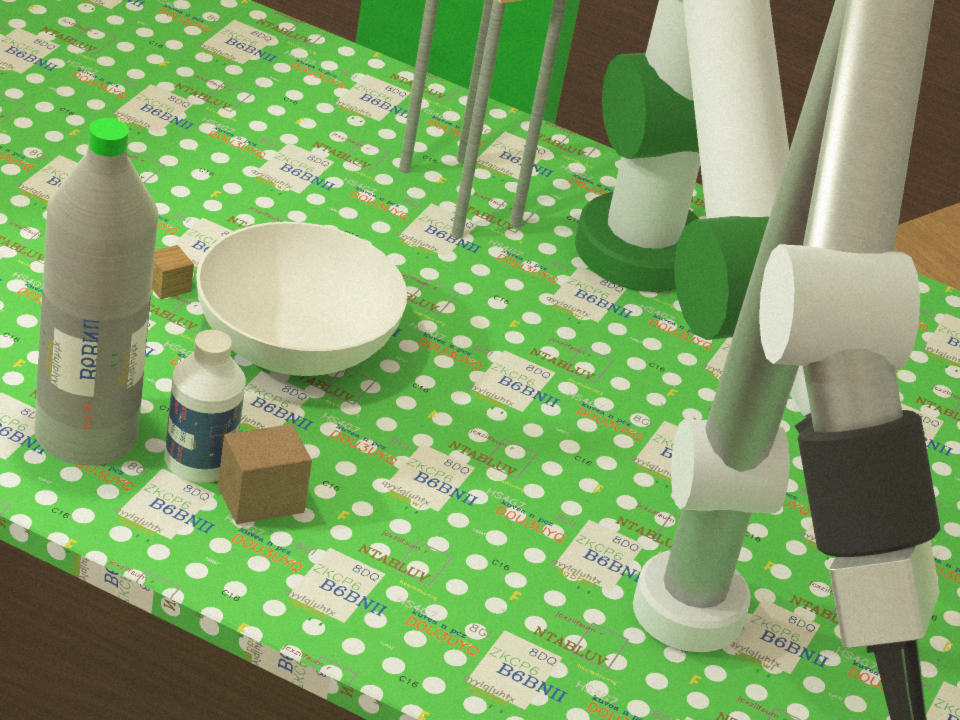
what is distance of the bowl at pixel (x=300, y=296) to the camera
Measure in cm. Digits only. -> 236
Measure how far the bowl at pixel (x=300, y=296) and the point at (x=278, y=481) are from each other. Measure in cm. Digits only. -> 30
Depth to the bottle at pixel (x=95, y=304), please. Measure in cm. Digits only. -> 204
